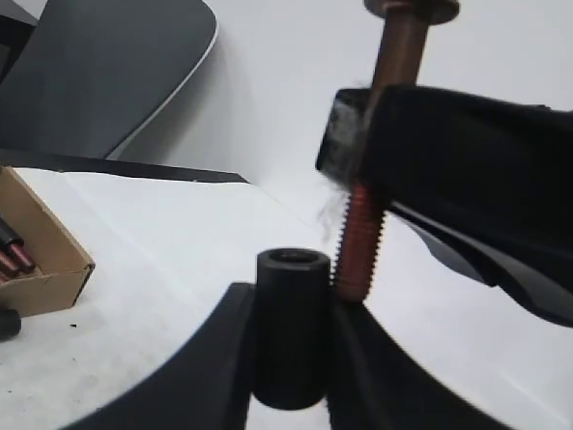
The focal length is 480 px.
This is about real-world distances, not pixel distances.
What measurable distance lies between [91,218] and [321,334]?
1.471 feet

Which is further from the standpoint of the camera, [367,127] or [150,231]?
[150,231]

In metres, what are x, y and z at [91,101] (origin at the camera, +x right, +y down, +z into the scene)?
(-0.376, -0.218, 0.912)

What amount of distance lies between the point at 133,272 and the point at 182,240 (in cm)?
10.6

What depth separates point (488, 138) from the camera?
9.7 cm

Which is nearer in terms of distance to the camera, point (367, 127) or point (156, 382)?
point (156, 382)

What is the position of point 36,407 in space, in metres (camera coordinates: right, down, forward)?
(-0.146, 0.112, 0.284)

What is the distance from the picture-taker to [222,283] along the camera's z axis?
1.663ft

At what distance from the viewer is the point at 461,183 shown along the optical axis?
0.313 feet

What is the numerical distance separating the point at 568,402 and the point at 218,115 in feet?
2.352

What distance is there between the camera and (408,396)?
2.87 inches

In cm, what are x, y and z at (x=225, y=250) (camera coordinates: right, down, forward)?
(-7.4, 4.3, 57.9)

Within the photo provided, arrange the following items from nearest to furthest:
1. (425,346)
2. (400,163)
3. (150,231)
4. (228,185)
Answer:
(400,163) < (150,231) < (425,346) < (228,185)

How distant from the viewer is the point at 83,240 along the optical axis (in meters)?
0.460

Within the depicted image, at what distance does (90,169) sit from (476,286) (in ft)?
1.779

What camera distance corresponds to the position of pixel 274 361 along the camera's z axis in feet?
0.348

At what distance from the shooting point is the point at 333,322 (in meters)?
0.101

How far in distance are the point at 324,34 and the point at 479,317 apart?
50.0 centimetres

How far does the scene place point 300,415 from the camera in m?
0.385

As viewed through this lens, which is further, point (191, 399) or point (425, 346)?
point (425, 346)

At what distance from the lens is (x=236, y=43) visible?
0.887 meters

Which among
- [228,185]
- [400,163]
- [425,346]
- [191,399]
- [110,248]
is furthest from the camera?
[228,185]

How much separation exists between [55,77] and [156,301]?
2.433ft
